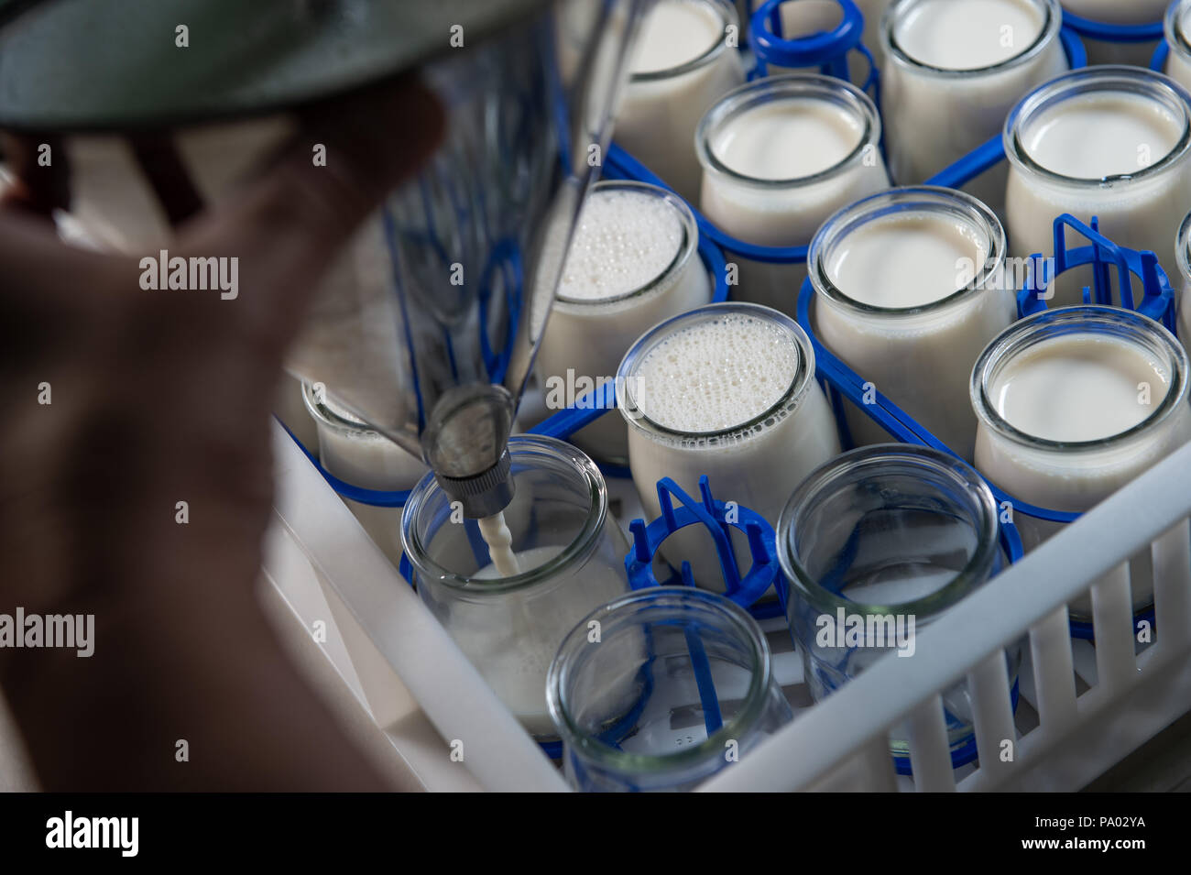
<question>If I'm looking through this camera, how far away is the glass jar rim seen at <624, 617>, in centimetres? Number only.</question>
<answer>55.9</answer>
<question>Tell me the distance from the viewpoint to the blue plastic clip seen at <1100, 274>. [centimetres] Number only.</question>
<answer>63.2</answer>
<question>Compare the empty glass jar seen at <885, 563> with the point at <474, 164>: which one is closer to the camera?</question>
<answer>point at <474, 164></answer>
<question>Check if the point at <1099, 570> is closer to camera than the point at <388, 711>.</question>
<answer>Yes</answer>
<question>Find out if the filling nozzle is farther than 90 cm from the camera</question>
<answer>No</answer>
<question>In this picture, how far from the camera is the point at <1141, 523>, in centimetres? Number only.</question>
<answer>52.6</answer>
